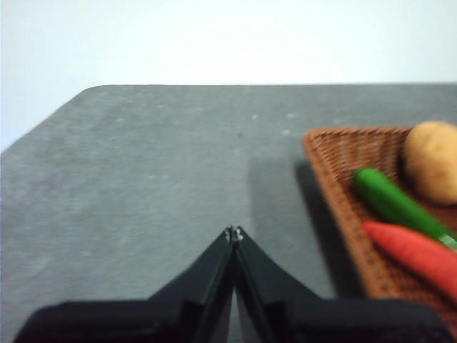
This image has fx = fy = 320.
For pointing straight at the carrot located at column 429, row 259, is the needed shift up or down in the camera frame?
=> Down.
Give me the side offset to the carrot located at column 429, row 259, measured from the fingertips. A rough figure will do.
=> Right 15 cm.
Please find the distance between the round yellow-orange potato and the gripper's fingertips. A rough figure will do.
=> 29 cm.
